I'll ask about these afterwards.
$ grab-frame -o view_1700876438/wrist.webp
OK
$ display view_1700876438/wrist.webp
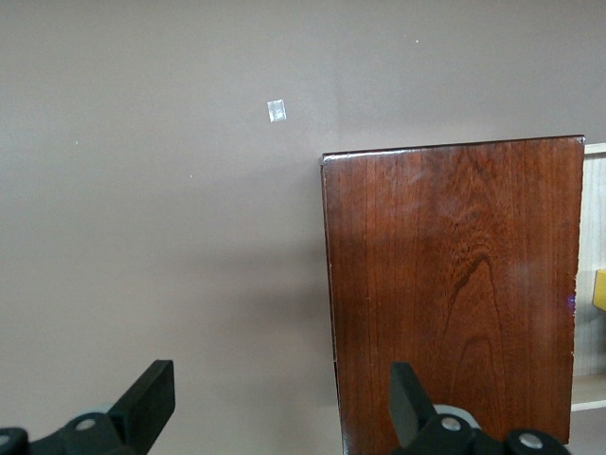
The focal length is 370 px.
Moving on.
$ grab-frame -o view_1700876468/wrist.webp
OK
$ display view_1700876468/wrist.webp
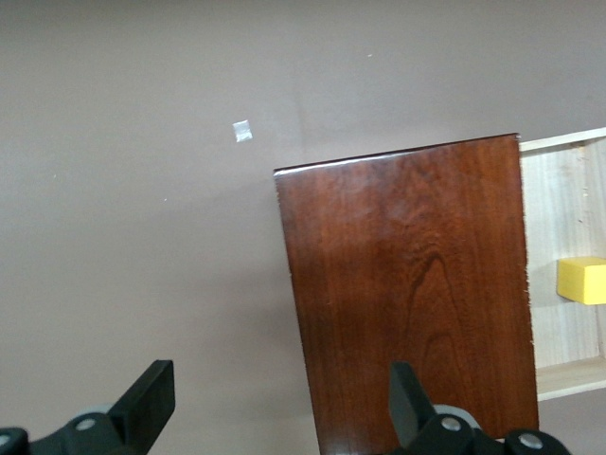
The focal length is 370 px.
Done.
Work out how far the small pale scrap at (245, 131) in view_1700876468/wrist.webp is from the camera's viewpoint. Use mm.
Approx. 576 mm
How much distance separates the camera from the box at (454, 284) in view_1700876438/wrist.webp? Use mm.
Approx. 378 mm
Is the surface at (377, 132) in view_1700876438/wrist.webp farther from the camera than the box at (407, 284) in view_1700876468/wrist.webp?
Yes
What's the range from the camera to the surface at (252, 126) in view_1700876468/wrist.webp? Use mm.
Approx. 575 mm
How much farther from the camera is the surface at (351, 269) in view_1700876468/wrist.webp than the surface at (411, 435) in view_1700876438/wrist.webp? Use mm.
275 mm
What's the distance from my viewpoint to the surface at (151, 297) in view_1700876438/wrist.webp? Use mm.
Approx. 603 mm
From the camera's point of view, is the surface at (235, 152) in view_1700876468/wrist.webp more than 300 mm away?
Yes
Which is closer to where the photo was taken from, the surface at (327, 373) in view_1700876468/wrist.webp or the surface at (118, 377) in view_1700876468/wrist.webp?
The surface at (327, 373) in view_1700876468/wrist.webp
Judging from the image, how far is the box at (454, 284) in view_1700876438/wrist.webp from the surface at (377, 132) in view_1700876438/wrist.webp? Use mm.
Approx. 274 mm
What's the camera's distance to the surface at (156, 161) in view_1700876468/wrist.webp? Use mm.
Approx. 583 mm
